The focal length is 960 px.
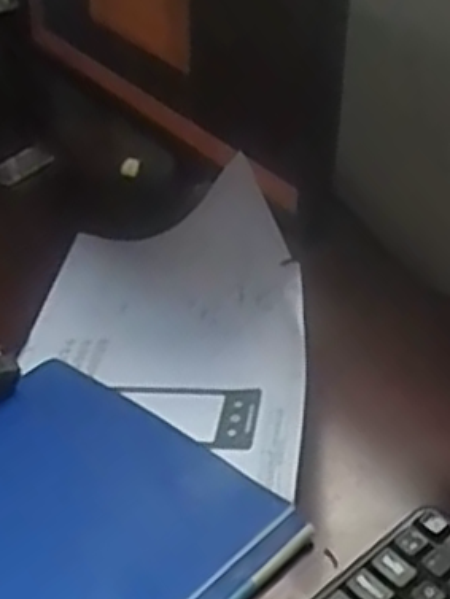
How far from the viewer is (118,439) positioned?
620mm

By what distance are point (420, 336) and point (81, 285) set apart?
264 millimetres

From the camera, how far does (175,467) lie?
0.600 metres

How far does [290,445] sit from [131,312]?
0.192m

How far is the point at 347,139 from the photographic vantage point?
0.661 metres

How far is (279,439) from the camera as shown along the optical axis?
0.594m

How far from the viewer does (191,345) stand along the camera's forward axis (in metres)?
0.680

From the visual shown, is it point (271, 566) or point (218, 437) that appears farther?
point (218, 437)

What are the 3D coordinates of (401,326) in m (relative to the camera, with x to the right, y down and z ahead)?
(0.136, 0.021, 0.736)

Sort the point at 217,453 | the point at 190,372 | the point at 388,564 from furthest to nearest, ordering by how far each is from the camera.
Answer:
1. the point at 190,372
2. the point at 217,453
3. the point at 388,564

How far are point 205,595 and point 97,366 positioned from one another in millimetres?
212

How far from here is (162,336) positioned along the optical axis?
0.692 meters

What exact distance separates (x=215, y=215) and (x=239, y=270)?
0.192 feet

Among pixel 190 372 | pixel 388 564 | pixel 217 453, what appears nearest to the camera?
pixel 388 564

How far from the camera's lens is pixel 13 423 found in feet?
2.091

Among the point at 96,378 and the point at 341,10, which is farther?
the point at 96,378

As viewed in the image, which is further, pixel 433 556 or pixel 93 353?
pixel 93 353

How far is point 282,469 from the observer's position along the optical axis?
22.57 inches

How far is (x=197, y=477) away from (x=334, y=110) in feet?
0.846

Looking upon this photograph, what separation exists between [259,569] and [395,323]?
0.271 metres

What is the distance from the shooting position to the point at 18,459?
2.037ft

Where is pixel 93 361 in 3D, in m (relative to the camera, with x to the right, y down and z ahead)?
(-0.091, 0.043, 0.679)

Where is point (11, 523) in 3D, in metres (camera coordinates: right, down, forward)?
(-0.130, 0.138, 0.605)
